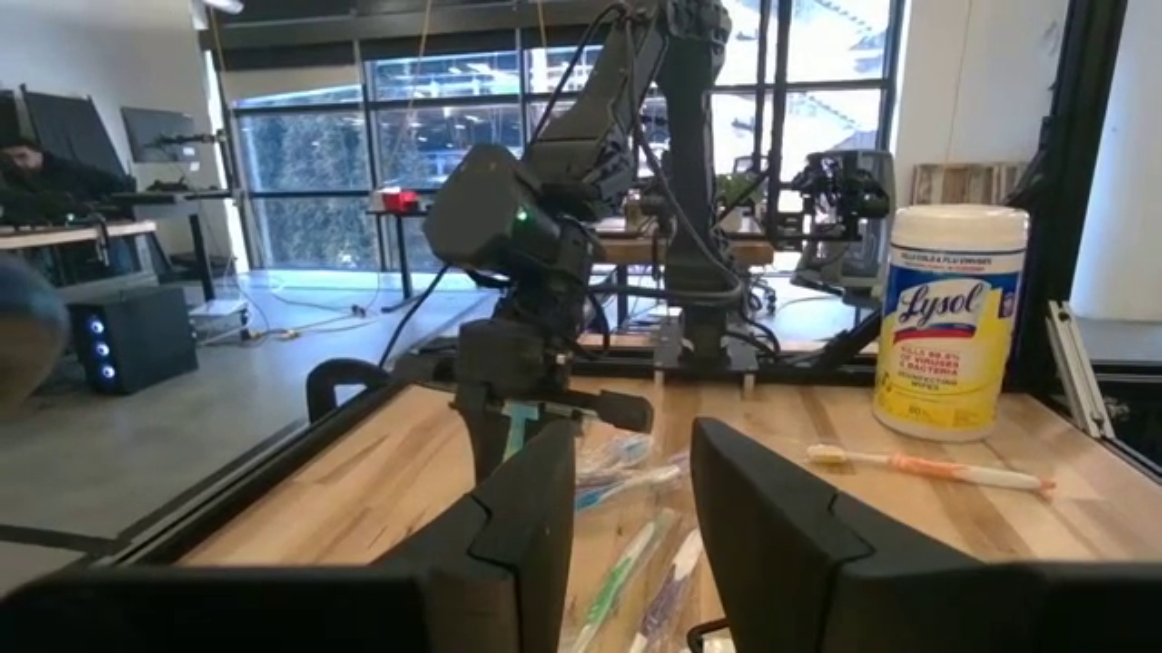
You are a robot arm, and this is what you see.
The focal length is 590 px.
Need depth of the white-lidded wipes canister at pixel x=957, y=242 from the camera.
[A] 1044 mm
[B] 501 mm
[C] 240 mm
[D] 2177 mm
[B] 501 mm
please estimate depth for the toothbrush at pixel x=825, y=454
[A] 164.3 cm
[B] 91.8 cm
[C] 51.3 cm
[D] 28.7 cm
[C] 51.3 cm
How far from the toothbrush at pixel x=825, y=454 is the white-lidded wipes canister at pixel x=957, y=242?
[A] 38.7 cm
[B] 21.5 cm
[B] 21.5 cm
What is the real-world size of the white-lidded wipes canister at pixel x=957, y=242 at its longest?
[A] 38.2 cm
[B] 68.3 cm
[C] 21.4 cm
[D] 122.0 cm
[C] 21.4 cm
